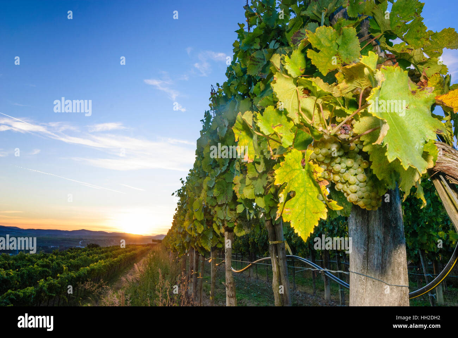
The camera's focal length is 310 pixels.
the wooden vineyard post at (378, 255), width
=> roughly 10.1 centimeters
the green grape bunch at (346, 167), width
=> roughly 10.1 centimeters
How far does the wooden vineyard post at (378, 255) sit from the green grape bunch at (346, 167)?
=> roughly 18.4 centimeters
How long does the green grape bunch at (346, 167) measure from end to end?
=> roughly 14.6 centimeters
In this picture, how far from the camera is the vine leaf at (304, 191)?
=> roughly 47.6 centimeters
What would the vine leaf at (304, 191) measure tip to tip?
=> roughly 13.9 centimeters
